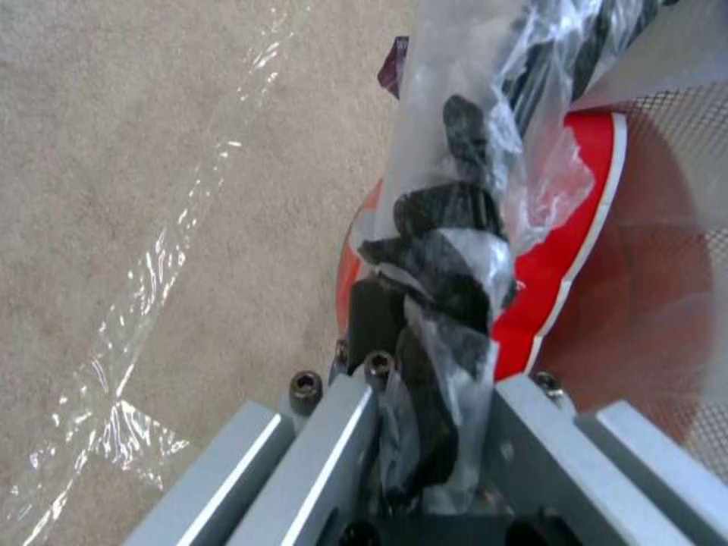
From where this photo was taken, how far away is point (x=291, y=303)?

0.443 metres

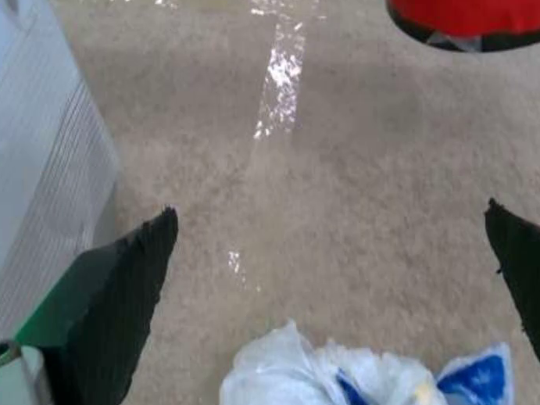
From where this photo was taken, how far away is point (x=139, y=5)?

0.562 metres

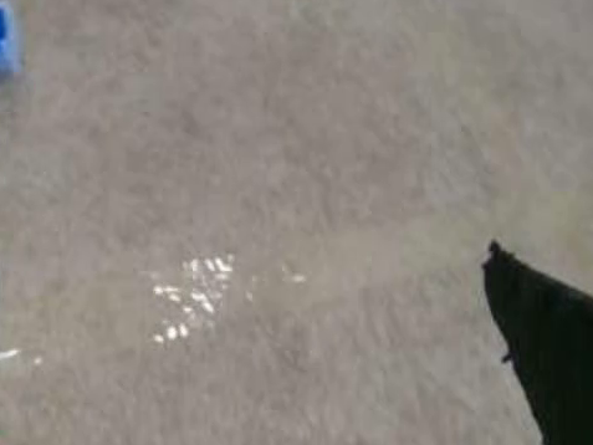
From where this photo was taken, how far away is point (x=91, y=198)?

0.385 metres

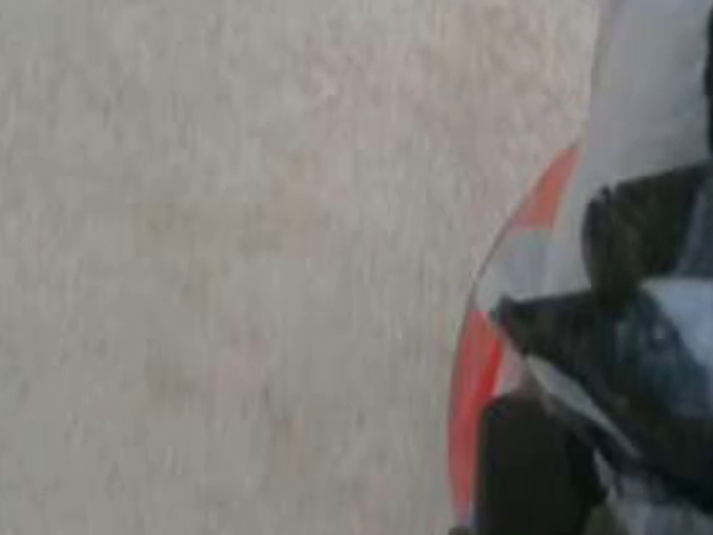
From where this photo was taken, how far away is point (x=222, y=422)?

0.455 metres

